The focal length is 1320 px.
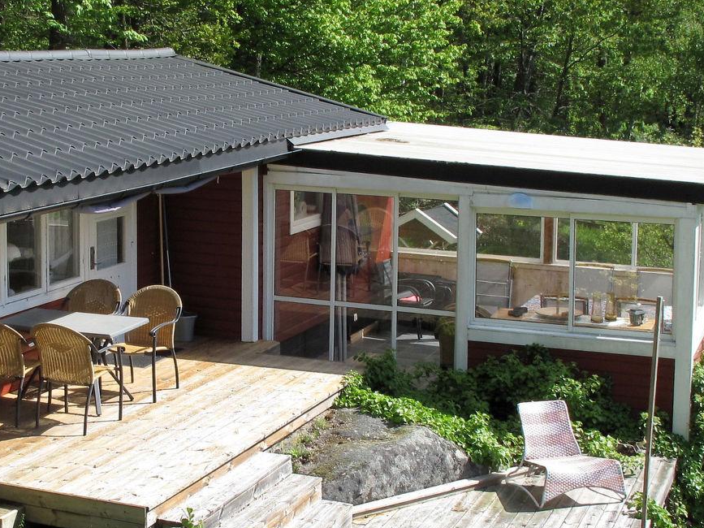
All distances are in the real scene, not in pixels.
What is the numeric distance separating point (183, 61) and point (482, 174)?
578 cm

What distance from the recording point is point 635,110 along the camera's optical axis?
34435 millimetres

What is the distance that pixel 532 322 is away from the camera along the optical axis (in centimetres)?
1308

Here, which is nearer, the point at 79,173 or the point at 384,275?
the point at 79,173

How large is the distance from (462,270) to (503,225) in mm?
604

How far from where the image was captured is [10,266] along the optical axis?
11.0 meters

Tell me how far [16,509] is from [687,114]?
2941 centimetres

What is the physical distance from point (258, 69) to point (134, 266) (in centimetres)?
1139

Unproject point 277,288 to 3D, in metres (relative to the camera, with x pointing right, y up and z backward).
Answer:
(-0.79, -0.26, -13.88)

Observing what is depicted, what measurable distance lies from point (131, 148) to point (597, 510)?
4.67m

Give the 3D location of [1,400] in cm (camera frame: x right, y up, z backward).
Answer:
(-288, -112, -1062)

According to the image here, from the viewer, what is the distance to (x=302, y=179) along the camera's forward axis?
13.6 metres

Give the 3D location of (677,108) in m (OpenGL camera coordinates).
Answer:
(7.91, 3.80, -33.88)

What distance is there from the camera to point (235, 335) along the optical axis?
1386 centimetres

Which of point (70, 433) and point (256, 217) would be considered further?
point (256, 217)

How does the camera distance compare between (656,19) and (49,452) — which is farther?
(656,19)

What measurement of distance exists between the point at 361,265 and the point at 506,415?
7.52 feet

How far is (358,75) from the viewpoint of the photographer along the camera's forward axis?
23823 mm

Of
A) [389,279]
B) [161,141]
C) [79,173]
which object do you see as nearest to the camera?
[79,173]

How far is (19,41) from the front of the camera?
24.6m

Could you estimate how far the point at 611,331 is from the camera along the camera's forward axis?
1284 cm

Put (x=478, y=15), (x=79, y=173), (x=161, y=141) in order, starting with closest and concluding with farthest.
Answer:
(x=79, y=173)
(x=161, y=141)
(x=478, y=15)

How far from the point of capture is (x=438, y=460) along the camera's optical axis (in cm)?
1115
